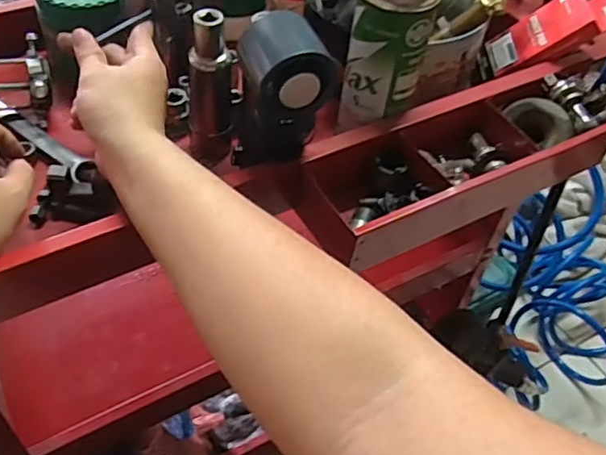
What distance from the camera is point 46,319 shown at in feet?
2.53

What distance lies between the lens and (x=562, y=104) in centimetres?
59.7

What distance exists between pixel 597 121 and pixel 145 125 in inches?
16.13

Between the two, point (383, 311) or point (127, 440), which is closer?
point (383, 311)

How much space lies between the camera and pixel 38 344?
2.472 feet

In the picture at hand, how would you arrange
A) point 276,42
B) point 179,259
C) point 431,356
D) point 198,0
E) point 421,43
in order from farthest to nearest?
point 198,0
point 421,43
point 276,42
point 179,259
point 431,356

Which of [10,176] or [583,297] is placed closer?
[10,176]

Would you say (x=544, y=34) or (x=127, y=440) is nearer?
(x=544, y=34)

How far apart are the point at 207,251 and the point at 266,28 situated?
17.8 cm

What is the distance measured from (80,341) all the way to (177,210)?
1.507 ft

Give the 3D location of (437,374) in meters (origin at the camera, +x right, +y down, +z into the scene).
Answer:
(0.061, 0.067, 0.294)

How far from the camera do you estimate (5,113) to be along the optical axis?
57.9cm

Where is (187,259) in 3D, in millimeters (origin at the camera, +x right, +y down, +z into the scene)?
(-72, 19, 372)

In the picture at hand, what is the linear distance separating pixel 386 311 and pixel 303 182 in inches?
7.80

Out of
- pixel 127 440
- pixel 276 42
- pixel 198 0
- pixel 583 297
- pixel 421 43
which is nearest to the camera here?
pixel 276 42

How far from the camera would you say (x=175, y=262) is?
381mm

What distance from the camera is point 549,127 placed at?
576 mm

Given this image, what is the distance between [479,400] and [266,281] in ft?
0.41

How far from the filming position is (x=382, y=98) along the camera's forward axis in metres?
0.54

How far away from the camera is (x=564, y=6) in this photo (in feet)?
2.08

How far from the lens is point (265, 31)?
43.4 cm

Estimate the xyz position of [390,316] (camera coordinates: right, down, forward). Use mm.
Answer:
(44, 45, 321)

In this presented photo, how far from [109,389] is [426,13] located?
0.55 meters
